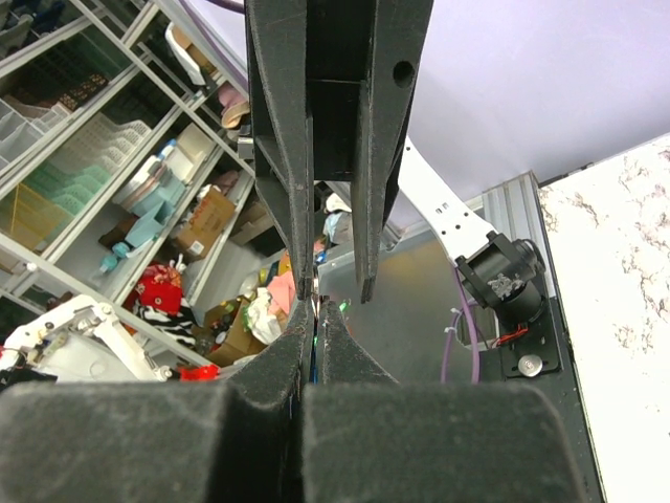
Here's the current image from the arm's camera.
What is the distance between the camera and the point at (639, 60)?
58.0 cm
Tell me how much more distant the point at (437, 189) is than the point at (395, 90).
36.5 cm
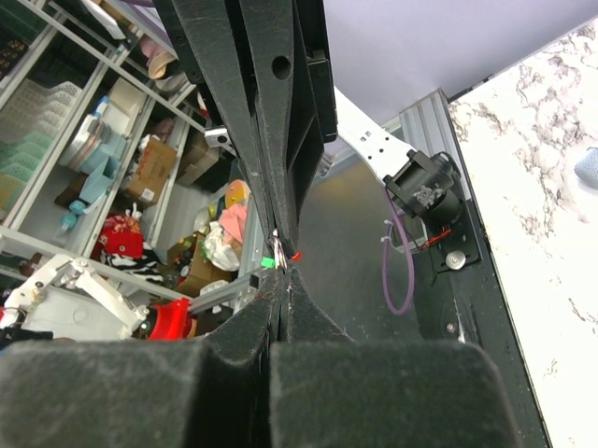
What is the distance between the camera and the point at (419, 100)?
77.0 cm
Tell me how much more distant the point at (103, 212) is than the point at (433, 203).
144.4 cm
